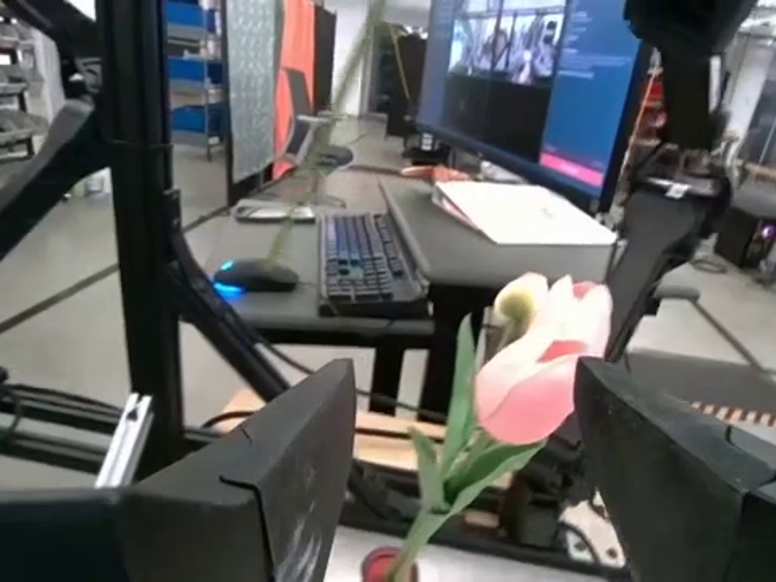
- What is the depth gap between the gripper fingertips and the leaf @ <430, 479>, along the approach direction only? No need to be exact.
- 9 centimeters
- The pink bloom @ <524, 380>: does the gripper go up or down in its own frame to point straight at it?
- down
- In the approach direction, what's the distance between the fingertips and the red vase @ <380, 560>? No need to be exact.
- 16 centimeters
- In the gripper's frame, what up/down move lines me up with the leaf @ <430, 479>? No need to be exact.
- down 10 centimeters
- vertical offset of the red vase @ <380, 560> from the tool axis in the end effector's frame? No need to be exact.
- down 23 centimeters
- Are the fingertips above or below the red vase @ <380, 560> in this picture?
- above
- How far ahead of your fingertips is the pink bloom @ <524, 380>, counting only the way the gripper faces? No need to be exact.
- 5 centimeters
